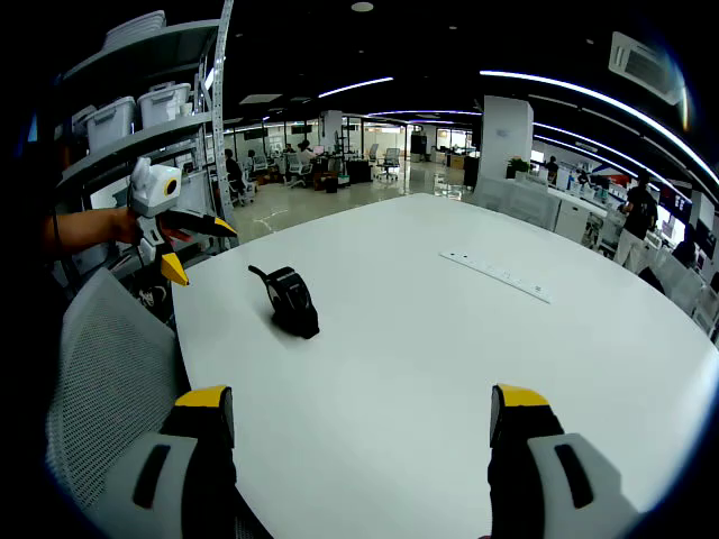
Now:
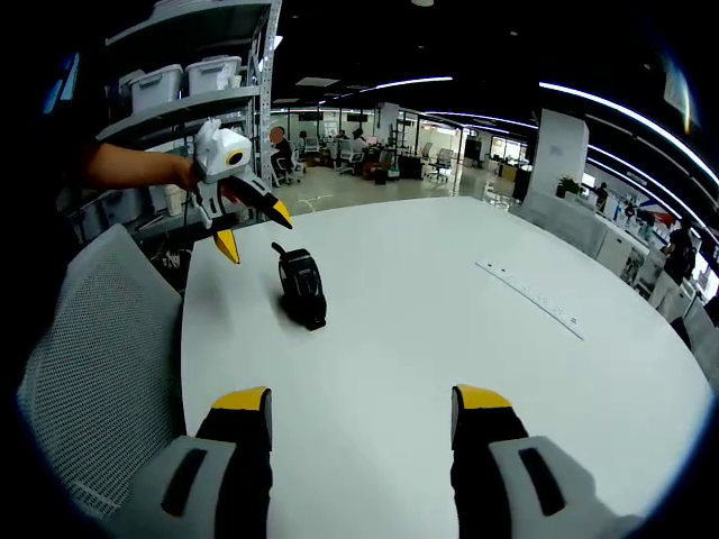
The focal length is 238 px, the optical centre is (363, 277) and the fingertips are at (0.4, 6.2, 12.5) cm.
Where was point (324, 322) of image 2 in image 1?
[318, 329]
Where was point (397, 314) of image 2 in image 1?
[380, 313]
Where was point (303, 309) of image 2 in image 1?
[297, 321]
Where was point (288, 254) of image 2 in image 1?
[273, 274]
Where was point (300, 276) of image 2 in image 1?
[291, 292]
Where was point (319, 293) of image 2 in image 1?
[309, 305]
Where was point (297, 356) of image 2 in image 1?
[297, 365]
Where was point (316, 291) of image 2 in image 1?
[306, 303]
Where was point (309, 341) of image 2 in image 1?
[307, 350]
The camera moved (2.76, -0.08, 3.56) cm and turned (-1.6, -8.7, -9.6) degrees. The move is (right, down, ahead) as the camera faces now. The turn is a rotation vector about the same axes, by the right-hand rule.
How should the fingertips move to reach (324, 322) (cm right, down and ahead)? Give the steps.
In image 1: (318, 329)
Lens distortion: small
With the camera's turn undone = (318, 329) rotated by (1.6, 8.7, 9.6) degrees = (347, 316)
Parallax in x = 347 - 324 = 23 px
Pixels from centre = 347 - 363 = -16 px
Depth = (focal length * move right - pixels from centre * move ahead) / parallax = (238 * 2.76 - (-16) * 3.56) / 23 = (656.88 - (-56.96)) / 23 = 713.84 / 23 = 31.0 cm
Right of the camera ≈ -5.2 cm
Down from the camera ≈ 6.0 cm
Offset = (right, down, depth) - fingertips = (-5.2, 6.0, 31.0) - (0.4, 6.2, 12.5) = (-5.6, -0.2, 18.5) cm
Would the fingertips close on that exact spot? no
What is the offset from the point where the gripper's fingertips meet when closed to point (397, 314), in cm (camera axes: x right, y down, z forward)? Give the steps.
In image 1: (380, 313)
Lens distortion: small
With the camera's turn undone = (380, 313) rotated by (1.6, 8.7, 9.6) degrees = (411, 312)
Parallax in x = 411 - 397 = 14 px
Pixels from centre = 411 - 363 = 48 px
Depth = (focal length * move right - pixels from centre * move ahead) / parallax = (238 * 2.76 - 48 * 3.56) / 14 = (656.88 - 170.88) / 14 = 486 / 14 = 34.7 cm
Right of the camera ≈ 4.9 cm
Down from the camera ≈ 5.6 cm
Offset = (right, down, depth) - fingertips = (4.9, 5.6, 34.7) - (0.4, 6.2, 12.5) = (4.5, -0.6, 22.2) cm
Would the fingertips close on that exact spot? no
